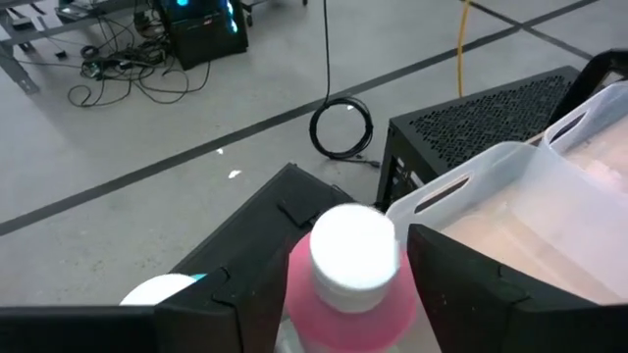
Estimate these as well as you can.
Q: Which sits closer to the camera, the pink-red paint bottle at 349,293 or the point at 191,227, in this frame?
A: Out of the pink-red paint bottle at 349,293 and the point at 191,227, closest to the camera is the pink-red paint bottle at 349,293.
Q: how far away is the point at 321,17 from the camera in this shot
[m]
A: The point at 321,17 lies at roughly 2.463 metres from the camera.
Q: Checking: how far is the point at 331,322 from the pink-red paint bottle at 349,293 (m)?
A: distance from the point at 331,322 to the pink-red paint bottle at 349,293 is roughly 0.021 metres
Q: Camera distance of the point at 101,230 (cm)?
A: The point at 101,230 has a depth from the camera of 129.5 centimetres.
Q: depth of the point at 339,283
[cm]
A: The estimated depth of the point at 339,283 from the camera is 8.6 centimetres.
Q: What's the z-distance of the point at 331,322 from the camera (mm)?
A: Relative to the camera, the point at 331,322 sits at a depth of 103 millimetres.
